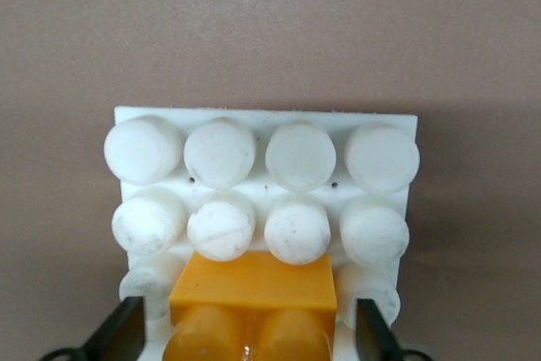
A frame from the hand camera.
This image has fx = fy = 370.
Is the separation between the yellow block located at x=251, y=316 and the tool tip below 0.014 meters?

no

